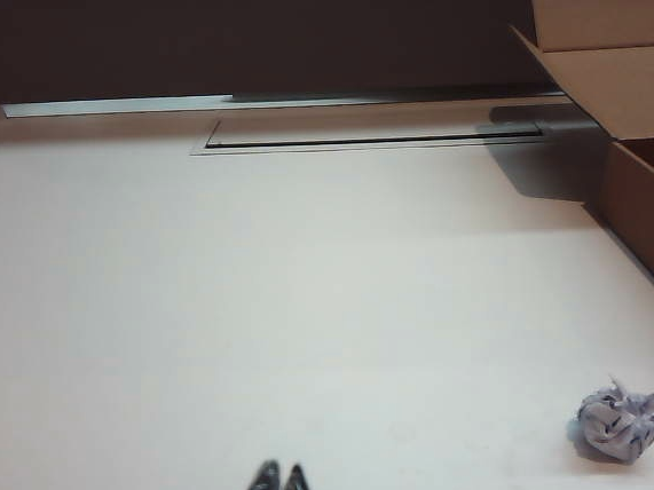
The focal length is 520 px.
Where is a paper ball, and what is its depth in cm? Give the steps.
Pixel: (619, 424)
Edges: (604, 457), (628, 391)
Span in pixels = √((628 − 604)² + (457 − 391)²) = 70 px
True span ≈ 3.2 cm
Depth = focal length × true span / span in pixels = 520 × 3.2 / 70 = 23.8 cm
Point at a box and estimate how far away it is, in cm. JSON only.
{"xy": [645, 218], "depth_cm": 35.8}
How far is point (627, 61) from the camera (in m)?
0.499
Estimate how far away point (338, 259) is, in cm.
38.9
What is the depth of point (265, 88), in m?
0.668
